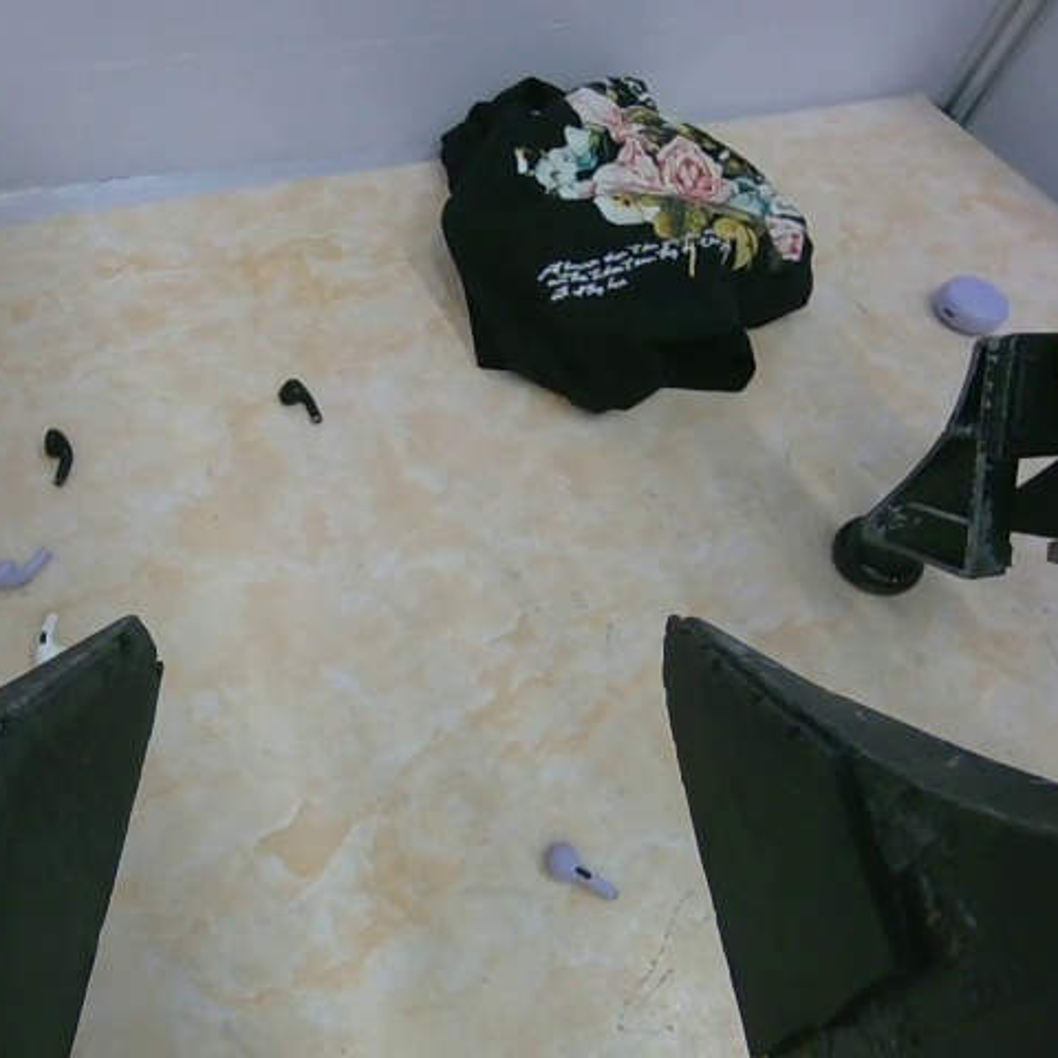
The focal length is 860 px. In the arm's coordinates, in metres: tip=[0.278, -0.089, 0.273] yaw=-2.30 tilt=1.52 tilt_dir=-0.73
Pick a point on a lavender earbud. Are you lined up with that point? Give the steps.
Lavender earbud: pixel (563, 860)
Where the gripper would land if lowered vertically: (369, 952)
Gap right in the image ≈ 0.084 m
Gap up in the image ≈ 0.038 m
Image right, in the arm's axes = (cos(yaw), sin(yaw)) = (cos(-2.30), sin(-2.30)) = (-0.666, -0.746)
Image up, in the arm's axes = (-sin(yaw), cos(yaw)) = (0.746, -0.666)
Move = gap right × image right + gap up × image up = 0.084 × (-0.666, -0.746) + 0.038 × (0.746, -0.666) = (-0.028, -0.088) m
Target = tip + move = (0.278, -0.089) + (-0.028, -0.088) = (0.250, -0.177) m
Distance to move = √((-0.028)² + (-0.088)²) = 0.092 m
Lined up (within 0.02 m)? 0.092 ≥ 0.02, so no
